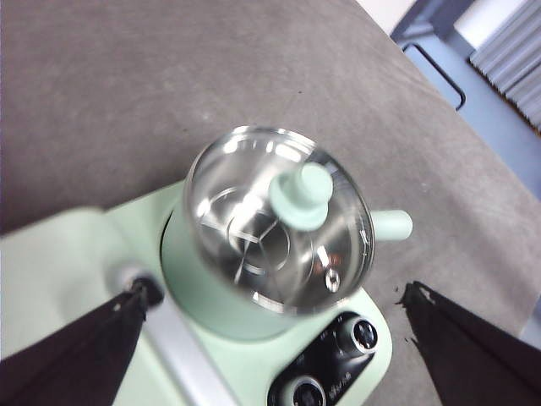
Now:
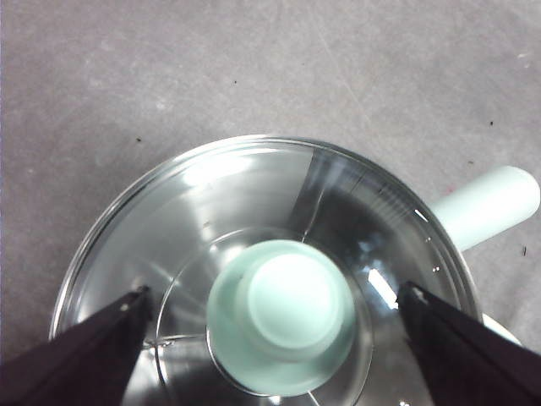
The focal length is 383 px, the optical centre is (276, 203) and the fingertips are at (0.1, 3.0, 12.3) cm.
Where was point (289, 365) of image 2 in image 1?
[309, 212]
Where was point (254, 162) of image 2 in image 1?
[293, 152]
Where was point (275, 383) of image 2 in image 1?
[300, 220]
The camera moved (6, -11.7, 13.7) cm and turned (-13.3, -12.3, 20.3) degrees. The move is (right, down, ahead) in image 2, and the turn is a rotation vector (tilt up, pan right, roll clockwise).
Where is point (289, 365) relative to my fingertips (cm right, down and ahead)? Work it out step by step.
Same point in image 1: (309, 212)
Lens distortion: small
With the camera's turn undone = (309, 212) rotated by (13.3, 12.3, -20.3) degrees = (380, 94)
Parallax in y = 94 - 365 = -271 px
Pixels from centre = 94 - 203 = -109 px
Depth = (focal length * move down - pixels from centre * move ahead) / parallax = (383 * (-11.7) - (-109) * 13.7) / (-271) = (-4481.1 - (-1493.3)) / (-271) = -2987.8 / (-271) = 11.0 cm
Right of the camera = (x - centre x) * depth / focal length = (289 - 276) * 11.0 / 383 = 0.4 cm
Down from the camera = (y - centre y) * depth / focal length = (365 - 203) * 11.0 / 383 = 4.7 cm
Offset = (right, down, depth) - fingertips = (0.4, 4.7, 11.0) - (0.1, 3.0, 12.3) = (0.3, 1.7, -1.3) cm
Would the fingertips close on that exact spot? maybe
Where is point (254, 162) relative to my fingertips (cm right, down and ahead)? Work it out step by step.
Same point in image 1: (293, 152)
Lens distortion: small
With the camera's turn undone = (293, 152) rotated by (13.3, 12.3, -20.3) degrees = (342, 37)
Parallax in y = 37 - 162 = -125 px
Pixels from centre = 37 - 203 = -166 px
Depth = (focal length * move down - pixels from centre * move ahead) / parallax = (383 * (-11.7) - (-166) * 13.7) / (-125) = (-4481.1 - (-2274.2)) / (-125) = -2206.9 / (-125) = 17.7 cm
Right of the camera = (x - centre x) * depth / focal length = (254 - 276) * 17.7 / 383 = -1.0 cm
Down from the camera = (y - centre y) * depth / focal length = (162 - 203) * 17.7 / 383 = -1.9 cm
Offset = (right, down, depth) - fingertips = (-1.0, -1.9, 17.7) - (0.1, 3.0, 12.3) = (-1.1, -4.9, 5.4) cm
Would the fingertips close on that exact spot? no
